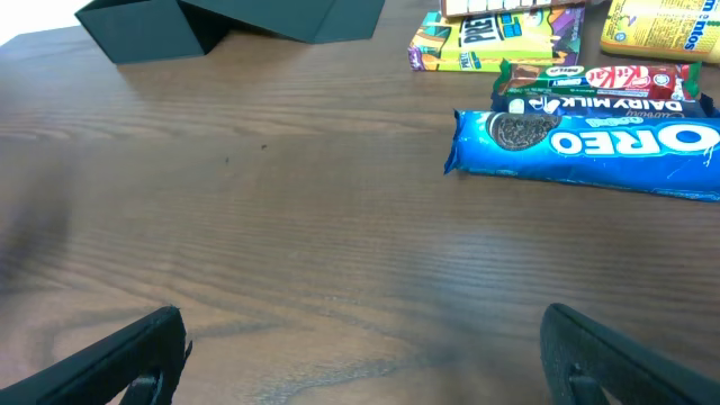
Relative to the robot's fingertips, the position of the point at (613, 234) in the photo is higher.
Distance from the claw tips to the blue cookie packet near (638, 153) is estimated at 214 millimeters.
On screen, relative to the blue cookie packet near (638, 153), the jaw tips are lower.
